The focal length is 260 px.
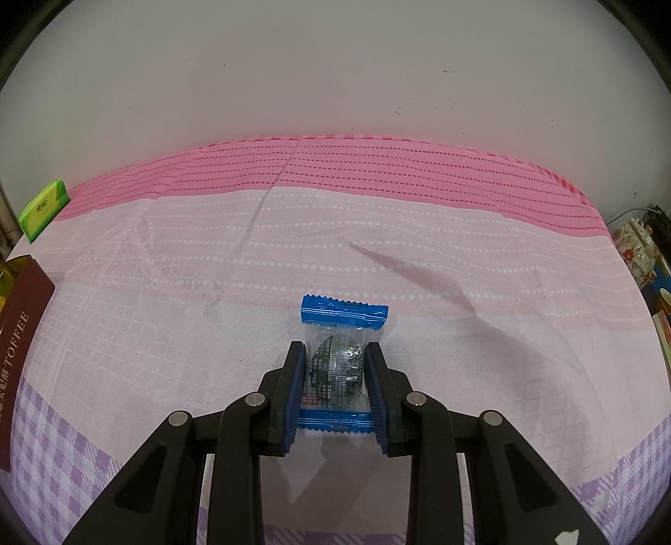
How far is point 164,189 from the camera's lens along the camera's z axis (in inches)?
9.92

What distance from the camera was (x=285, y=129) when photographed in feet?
1.024

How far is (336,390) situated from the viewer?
0.102 m

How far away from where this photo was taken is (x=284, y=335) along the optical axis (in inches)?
5.34

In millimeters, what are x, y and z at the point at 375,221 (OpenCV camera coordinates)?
(33, -48, 195)

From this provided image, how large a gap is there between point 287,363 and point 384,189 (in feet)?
0.624

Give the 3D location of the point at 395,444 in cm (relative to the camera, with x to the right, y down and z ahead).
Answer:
(1.8, 4.6, 6.3)

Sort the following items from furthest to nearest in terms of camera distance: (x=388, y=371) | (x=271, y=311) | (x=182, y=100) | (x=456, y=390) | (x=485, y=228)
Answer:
(x=182, y=100) → (x=485, y=228) → (x=271, y=311) → (x=456, y=390) → (x=388, y=371)

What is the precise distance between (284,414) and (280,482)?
0.163 feet

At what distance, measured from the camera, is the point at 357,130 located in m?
0.308

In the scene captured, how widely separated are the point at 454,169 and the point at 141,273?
338 mm

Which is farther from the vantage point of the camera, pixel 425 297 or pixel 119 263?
pixel 119 263

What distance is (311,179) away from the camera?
9.50 inches

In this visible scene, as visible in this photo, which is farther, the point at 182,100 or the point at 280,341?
the point at 182,100

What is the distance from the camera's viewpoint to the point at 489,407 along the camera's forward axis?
10.6cm

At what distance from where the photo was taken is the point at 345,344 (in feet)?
0.364

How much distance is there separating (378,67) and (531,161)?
27.7 cm

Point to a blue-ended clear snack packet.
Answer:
(342, 331)
